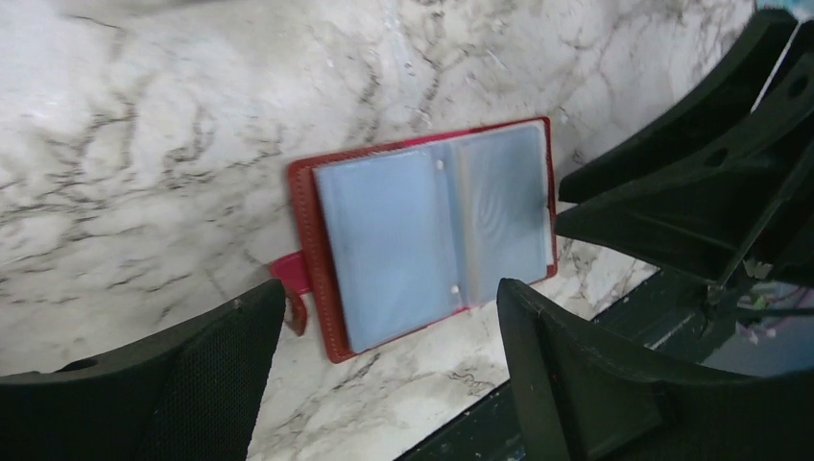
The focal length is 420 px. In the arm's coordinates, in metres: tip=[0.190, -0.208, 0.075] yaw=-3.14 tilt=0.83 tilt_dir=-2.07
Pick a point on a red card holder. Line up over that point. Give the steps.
Red card holder: at (303, 269)
Going straight down, the gripper lands at: (338, 257)
Gap right in the image ~ -0.015 m
Gap up in the image ~ -0.006 m
Image right, in the arm's axes = (cos(yaw), sin(yaw)) = (cos(-3.14), sin(-3.14)) = (-1.000, -0.002)
Image up, in the arm's axes = (-sin(yaw), cos(yaw)) = (0.002, -1.000)
Move = gap right * image right + gap up * image up = -0.015 * (-1.000, -0.002) + (-0.006) * (0.002, -1.000) = (0.015, 0.006) m
New position = tip + move = (0.190, -0.208) + (0.015, 0.006) = (0.205, -0.202) m
Distance to move = sqrt(0.015**2 + 0.006**2) = 0.016 m
Lined up before moving (within 0.02 m)? 0.016 < 0.02, so yes
